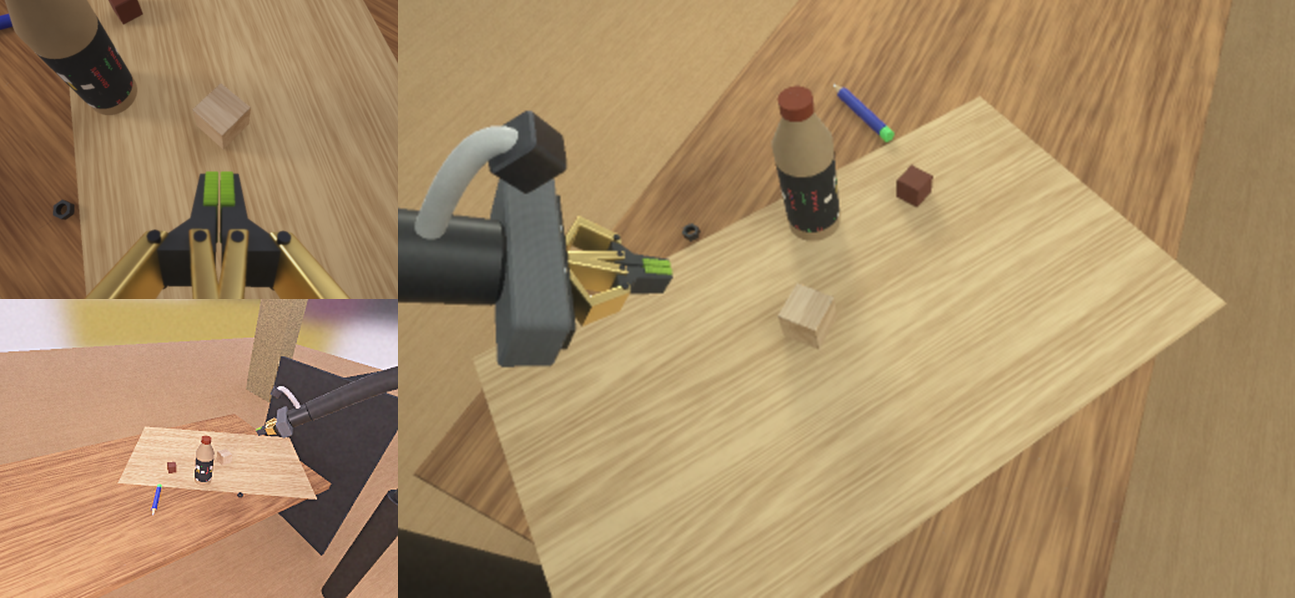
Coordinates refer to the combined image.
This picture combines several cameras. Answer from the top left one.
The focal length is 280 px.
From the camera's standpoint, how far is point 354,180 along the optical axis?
26.1 centimetres

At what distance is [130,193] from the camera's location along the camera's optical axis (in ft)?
0.929

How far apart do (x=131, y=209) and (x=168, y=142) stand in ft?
0.247

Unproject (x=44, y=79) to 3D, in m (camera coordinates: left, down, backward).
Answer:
(0.179, -0.081, -0.341)

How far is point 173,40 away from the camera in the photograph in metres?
0.338

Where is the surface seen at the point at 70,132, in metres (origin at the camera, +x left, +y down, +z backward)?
(0.138, -0.019, -0.314)

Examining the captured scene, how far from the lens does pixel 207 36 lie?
1.099ft

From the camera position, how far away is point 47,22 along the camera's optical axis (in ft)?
0.650

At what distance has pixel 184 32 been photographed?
1.118 ft

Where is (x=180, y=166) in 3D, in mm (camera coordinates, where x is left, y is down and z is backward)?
(18, 17, -286)

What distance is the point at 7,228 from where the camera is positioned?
11.30 inches

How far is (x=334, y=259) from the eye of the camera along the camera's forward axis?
0.793ft

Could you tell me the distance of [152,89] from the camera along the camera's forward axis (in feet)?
1.048
